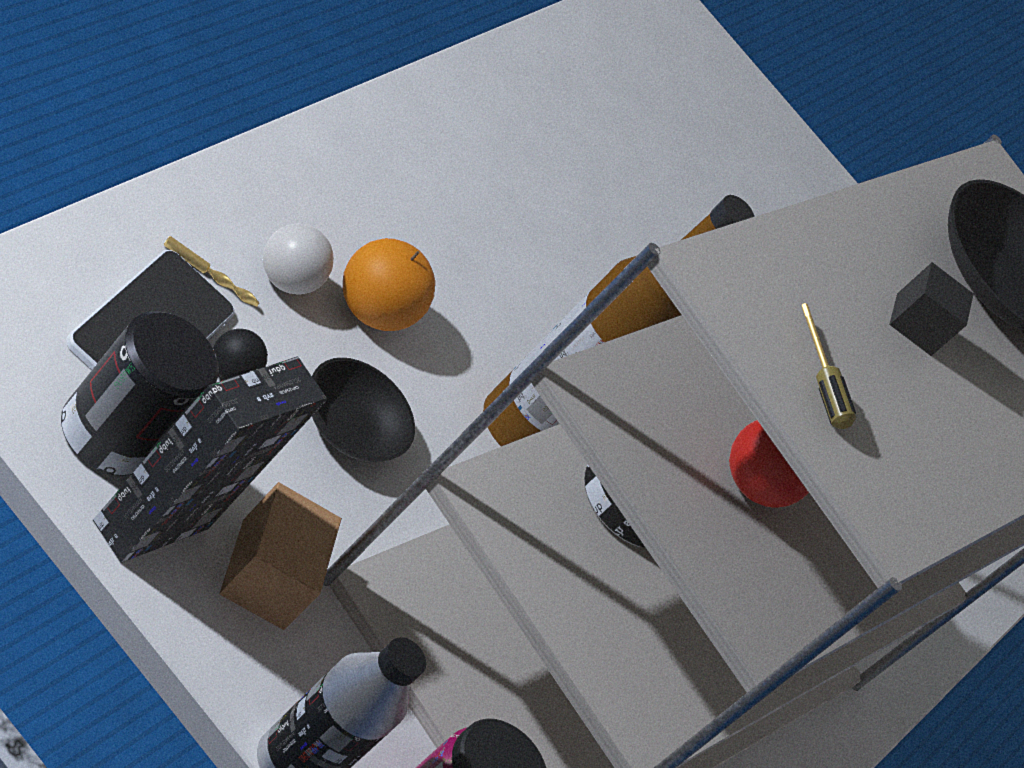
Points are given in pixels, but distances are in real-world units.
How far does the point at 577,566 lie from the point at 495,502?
7.6 cm

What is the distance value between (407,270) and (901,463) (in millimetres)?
540

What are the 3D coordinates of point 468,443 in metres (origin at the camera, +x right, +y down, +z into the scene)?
(-0.030, 0.042, 1.861)

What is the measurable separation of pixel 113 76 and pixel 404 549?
1723 mm

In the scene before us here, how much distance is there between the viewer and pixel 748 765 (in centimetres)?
213.4

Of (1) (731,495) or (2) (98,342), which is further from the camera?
(2) (98,342)

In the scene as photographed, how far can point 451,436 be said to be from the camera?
7.082 feet

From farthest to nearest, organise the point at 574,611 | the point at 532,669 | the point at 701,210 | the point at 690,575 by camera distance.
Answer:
the point at 701,210, the point at 532,669, the point at 574,611, the point at 690,575

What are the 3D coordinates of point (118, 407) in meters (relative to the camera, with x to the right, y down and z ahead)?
(-0.277, 0.017, 1.873)

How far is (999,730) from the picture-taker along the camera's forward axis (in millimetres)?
3884

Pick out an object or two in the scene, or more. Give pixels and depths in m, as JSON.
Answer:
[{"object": "block", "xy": [931, 309], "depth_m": 1.811}]

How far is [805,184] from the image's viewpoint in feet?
8.789

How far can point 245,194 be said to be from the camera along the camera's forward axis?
218.6cm

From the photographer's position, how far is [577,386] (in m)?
1.820

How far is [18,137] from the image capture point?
3431 mm

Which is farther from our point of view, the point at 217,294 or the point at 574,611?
the point at 217,294

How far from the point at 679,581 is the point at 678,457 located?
10.4cm

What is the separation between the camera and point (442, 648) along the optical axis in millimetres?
1996
